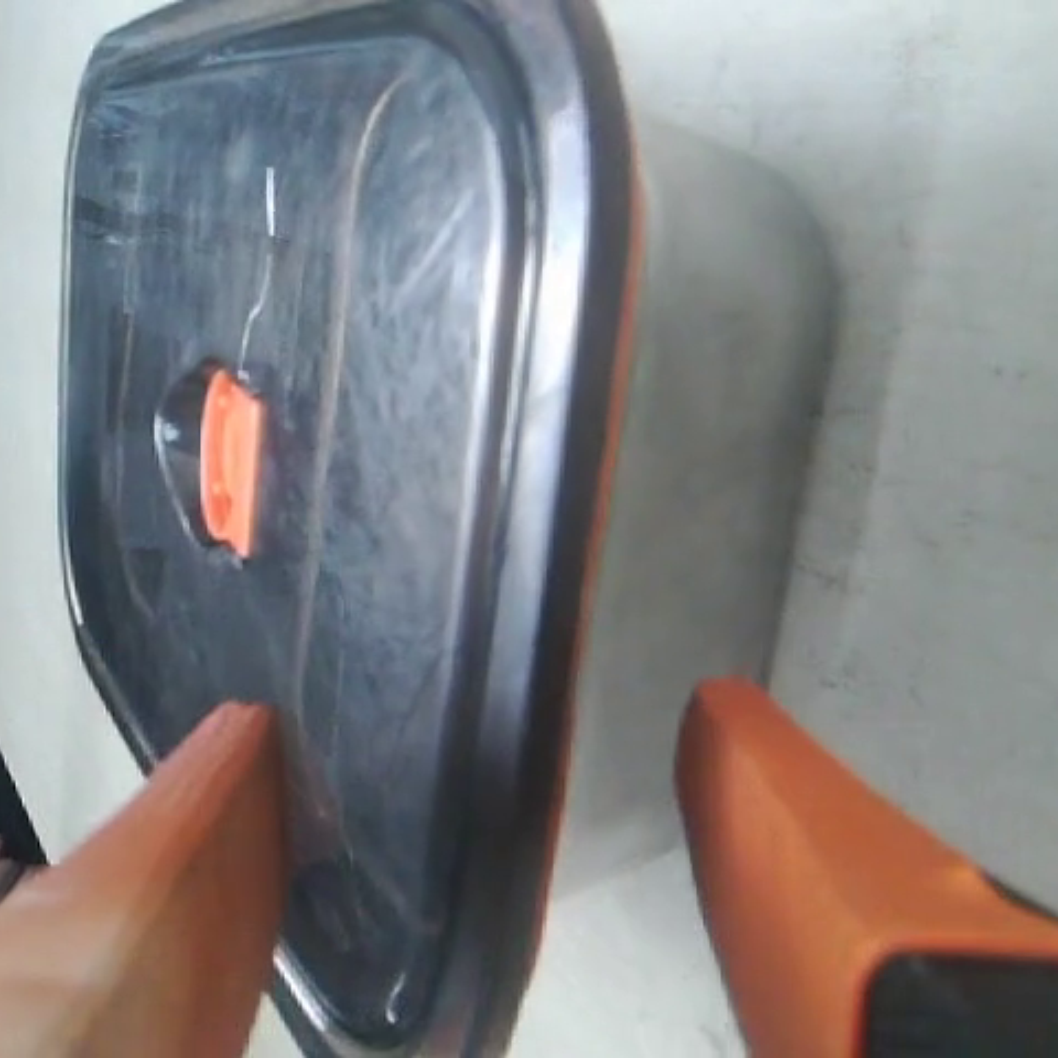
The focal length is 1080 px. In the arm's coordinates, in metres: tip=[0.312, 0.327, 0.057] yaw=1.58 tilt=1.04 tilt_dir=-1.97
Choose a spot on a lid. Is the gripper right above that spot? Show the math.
Lid: at (347, 214)
Where the gripper would land: (534, 783)
Gap right in the image ≈ -0.038 m
Gap up in the image ≈ 0.070 m
Image right, in the arm's axes = (cos(yaw), sin(yaw)) = (cos(1.58), sin(1.58)) = (-0.009, 1.000)
Image up, in the arm's axes = (-sin(yaw), cos(yaw)) = (-1.000, -0.009)
Move = gap right × image right + gap up × image up = -0.038 × (-0.009, 1.000) + 0.070 × (-1.000, -0.009) = (-0.070, -0.039) m
New position = tip + move = (0.312, 0.327) + (-0.070, -0.039) = (0.242, 0.288) m
Distance to move = √((-0.070)² + (-0.039)²) = 0.080 m
Lined up (within 0.02 m)? 0.080 ≥ 0.02, so no
